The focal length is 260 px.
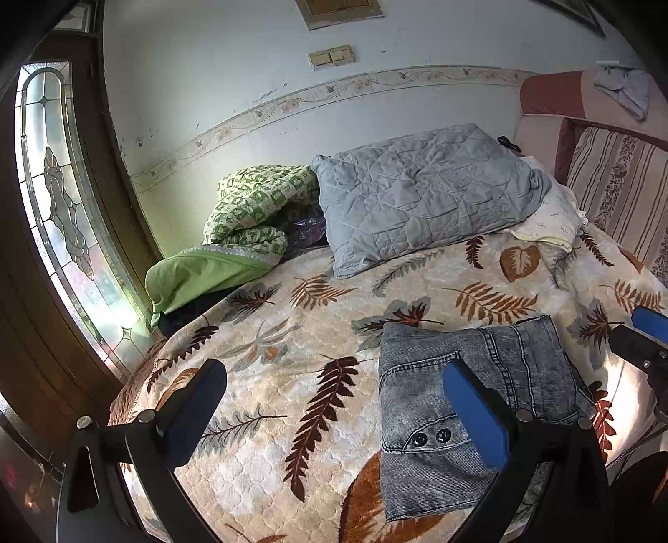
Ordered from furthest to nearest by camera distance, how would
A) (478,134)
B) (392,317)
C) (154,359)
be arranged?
(478,134), (154,359), (392,317)

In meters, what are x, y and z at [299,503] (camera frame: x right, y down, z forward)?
(-0.036, 0.232, 0.203)

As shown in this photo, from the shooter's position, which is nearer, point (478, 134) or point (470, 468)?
point (470, 468)

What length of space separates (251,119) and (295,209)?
0.46 metres

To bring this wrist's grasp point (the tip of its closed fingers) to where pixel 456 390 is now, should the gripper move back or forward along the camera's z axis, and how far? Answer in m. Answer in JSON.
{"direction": "back", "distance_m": 0.038}

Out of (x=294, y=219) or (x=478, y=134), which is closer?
(x=478, y=134)

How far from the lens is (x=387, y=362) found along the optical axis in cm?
29.8

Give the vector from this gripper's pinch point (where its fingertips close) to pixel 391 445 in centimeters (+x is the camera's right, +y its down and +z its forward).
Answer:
(5.9, 12.3, 8.7)

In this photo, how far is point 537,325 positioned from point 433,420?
0.19 metres

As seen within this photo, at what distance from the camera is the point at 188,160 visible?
35.57 inches

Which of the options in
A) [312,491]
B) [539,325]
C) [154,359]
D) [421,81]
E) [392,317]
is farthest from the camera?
[421,81]

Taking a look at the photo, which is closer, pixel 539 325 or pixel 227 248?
pixel 539 325

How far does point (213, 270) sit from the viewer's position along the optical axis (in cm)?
60.8

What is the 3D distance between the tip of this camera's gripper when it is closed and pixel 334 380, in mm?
240

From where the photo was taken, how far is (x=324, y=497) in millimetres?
206

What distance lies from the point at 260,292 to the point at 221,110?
809 mm

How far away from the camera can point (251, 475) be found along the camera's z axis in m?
0.24

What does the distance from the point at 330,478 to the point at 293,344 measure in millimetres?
256

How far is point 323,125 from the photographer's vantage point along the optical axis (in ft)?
2.78

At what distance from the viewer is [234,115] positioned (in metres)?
0.82

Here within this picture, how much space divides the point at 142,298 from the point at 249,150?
775 mm

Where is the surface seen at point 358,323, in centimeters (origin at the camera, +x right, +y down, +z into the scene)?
(4.6, 6.4, 45.2)

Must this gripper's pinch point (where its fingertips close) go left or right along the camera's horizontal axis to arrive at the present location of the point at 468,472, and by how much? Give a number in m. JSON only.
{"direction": "right", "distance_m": 0.119}

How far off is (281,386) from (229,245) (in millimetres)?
423

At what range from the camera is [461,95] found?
737 mm

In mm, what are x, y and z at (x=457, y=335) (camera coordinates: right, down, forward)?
(152, 58, 282)

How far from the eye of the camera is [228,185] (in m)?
0.87
